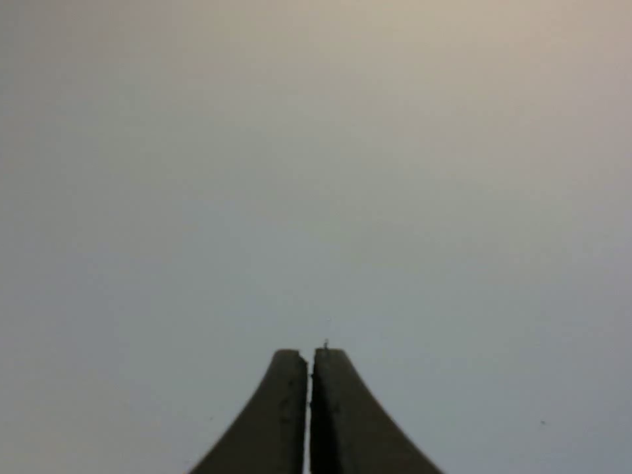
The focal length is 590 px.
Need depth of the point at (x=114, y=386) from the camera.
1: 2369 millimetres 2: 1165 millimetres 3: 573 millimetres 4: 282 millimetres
3
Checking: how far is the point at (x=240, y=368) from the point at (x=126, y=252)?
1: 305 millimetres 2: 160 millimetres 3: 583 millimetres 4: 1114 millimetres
2
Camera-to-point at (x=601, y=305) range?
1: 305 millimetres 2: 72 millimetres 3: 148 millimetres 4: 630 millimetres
4
